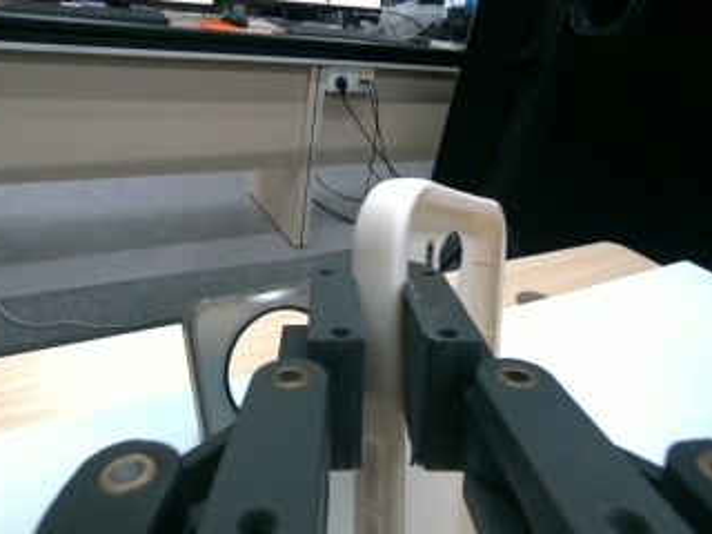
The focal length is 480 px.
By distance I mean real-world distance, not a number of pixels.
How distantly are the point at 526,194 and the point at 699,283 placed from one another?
0.942m

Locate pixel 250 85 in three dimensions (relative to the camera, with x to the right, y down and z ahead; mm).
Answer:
(-327, -558, 1471)

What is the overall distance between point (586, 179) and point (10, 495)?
1.355 meters

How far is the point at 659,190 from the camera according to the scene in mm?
1131

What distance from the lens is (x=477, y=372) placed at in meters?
0.074

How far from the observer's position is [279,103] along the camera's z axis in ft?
5.054

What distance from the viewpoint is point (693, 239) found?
3.546 feet

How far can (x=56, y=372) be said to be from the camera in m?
0.350

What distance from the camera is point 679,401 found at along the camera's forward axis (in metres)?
0.394

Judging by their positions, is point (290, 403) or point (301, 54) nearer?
point (290, 403)

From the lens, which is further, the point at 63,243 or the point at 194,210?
the point at 194,210

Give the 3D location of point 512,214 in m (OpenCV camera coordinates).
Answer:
(0.476, -0.160, 1.497)

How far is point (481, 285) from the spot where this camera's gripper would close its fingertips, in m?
0.079

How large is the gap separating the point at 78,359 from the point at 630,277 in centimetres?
57.0

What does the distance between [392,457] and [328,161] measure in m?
1.687

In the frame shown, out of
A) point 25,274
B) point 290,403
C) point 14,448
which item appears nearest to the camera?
point 290,403

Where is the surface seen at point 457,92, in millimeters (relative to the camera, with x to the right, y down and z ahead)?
(291, -506, 1413)

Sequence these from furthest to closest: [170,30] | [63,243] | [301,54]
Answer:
[63,243], [301,54], [170,30]

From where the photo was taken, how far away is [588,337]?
0.451 metres

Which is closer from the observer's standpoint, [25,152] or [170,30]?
[170,30]

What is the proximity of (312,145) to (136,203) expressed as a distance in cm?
86.9

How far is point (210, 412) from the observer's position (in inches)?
6.87

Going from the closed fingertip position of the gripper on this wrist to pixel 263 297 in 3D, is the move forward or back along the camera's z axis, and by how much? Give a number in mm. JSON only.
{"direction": "forward", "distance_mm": 81}

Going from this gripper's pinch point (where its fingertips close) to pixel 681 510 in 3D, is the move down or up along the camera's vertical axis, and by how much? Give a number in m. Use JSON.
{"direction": "down", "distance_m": 0.020}

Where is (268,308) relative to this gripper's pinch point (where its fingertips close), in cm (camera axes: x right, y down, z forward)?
(-4.0, 0.9, 8.1)

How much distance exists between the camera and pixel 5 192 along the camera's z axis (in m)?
1.918

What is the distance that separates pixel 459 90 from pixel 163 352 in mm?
1260
